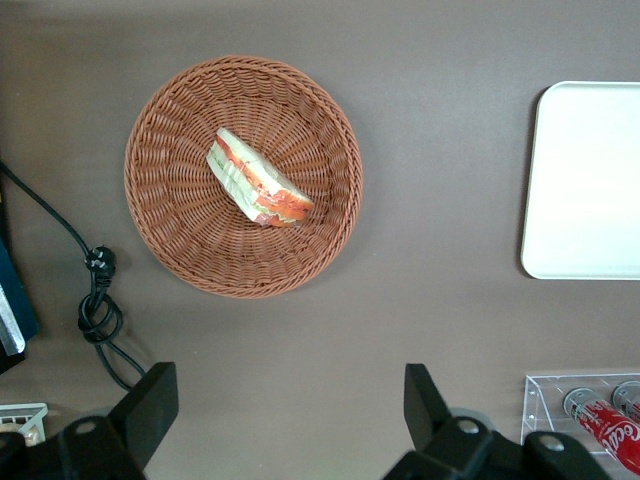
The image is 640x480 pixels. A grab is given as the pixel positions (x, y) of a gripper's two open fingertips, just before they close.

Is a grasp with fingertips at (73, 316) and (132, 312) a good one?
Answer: Yes

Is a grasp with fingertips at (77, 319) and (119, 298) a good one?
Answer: Yes

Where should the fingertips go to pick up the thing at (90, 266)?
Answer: [[75, 315], [128, 308]]

